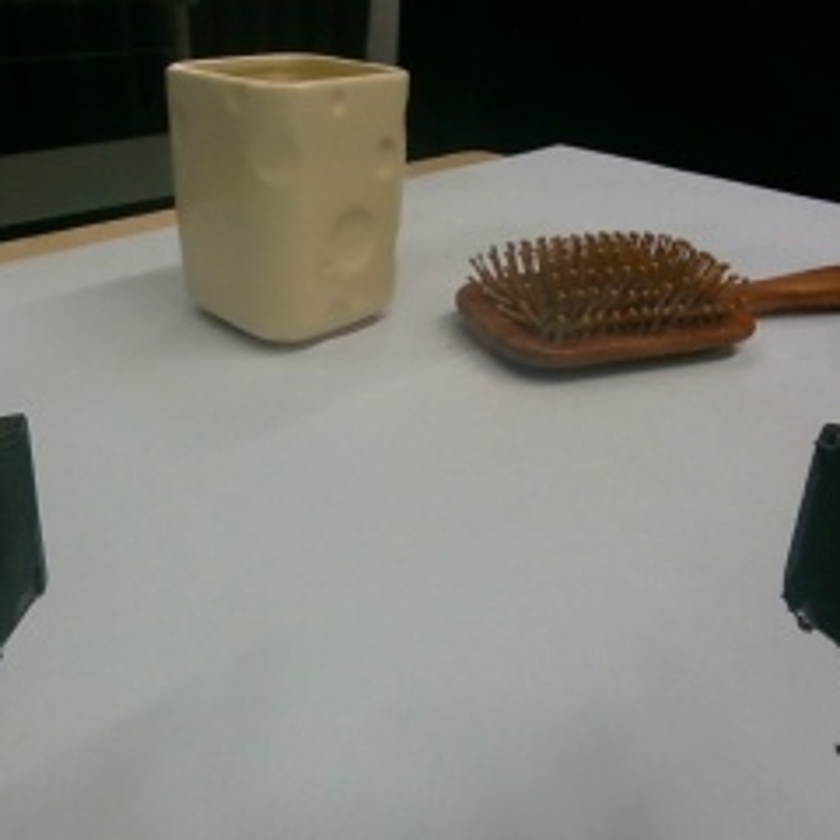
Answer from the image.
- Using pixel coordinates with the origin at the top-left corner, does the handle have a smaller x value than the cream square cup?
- No
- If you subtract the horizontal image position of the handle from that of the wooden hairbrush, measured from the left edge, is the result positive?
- No
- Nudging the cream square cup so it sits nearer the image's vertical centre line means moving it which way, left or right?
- Right
